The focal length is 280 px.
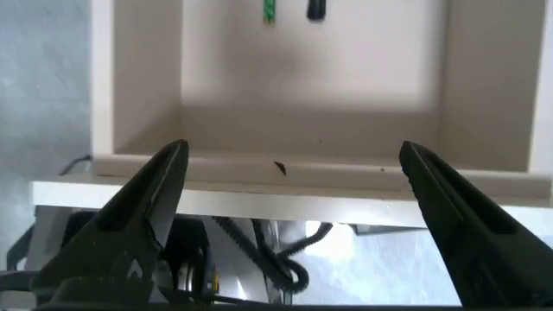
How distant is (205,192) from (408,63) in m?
0.302

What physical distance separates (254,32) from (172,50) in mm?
105

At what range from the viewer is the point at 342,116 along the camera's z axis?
360 millimetres

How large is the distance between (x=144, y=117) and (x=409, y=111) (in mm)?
310

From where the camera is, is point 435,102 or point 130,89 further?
point 435,102

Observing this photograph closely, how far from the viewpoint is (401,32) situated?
35.4cm

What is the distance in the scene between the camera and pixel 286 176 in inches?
8.74

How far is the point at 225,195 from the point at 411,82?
0.285m

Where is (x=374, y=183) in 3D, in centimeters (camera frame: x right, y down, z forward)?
(7.4, 2.2, 21.1)

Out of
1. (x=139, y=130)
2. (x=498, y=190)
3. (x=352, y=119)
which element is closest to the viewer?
(x=498, y=190)

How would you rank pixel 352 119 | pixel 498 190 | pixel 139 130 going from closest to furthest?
1. pixel 498 190
2. pixel 139 130
3. pixel 352 119

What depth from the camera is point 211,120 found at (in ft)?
1.216

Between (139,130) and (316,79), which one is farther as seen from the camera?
(316,79)

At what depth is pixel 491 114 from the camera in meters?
0.265

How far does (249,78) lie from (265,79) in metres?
0.021

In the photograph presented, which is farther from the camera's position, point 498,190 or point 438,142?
point 438,142

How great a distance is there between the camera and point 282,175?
0.222 m

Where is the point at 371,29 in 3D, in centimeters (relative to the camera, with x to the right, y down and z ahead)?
(12.1, -15.7, 35.6)

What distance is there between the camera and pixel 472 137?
28.8cm

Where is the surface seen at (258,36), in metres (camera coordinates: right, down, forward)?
(-0.021, -0.151, 0.364)

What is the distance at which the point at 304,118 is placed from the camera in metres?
0.363

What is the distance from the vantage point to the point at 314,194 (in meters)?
0.200

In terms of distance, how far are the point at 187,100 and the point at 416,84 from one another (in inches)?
11.62
